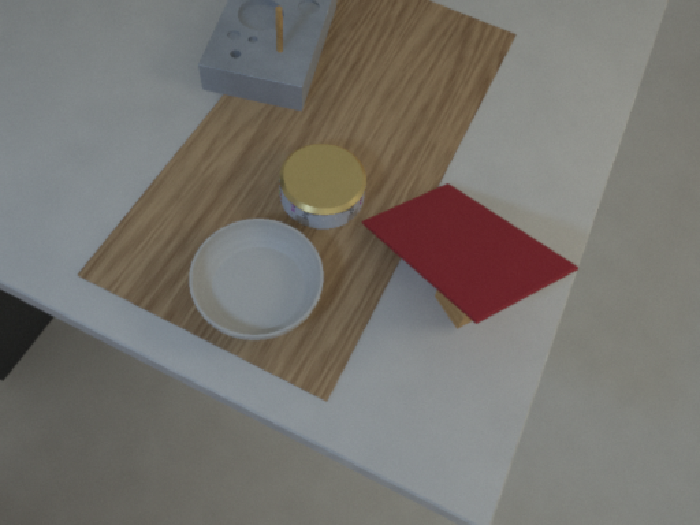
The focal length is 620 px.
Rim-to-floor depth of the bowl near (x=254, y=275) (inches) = 0.9 inches
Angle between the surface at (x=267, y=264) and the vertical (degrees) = 90 degrees
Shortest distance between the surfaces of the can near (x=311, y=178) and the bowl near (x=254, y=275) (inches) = 0.9 inches
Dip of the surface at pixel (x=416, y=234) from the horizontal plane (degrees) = 28 degrees
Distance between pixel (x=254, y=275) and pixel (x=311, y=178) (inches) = 4.3 inches
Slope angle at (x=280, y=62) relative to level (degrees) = 0 degrees
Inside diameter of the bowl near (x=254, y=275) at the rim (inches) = 4.4 inches
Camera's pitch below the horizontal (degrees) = 61 degrees
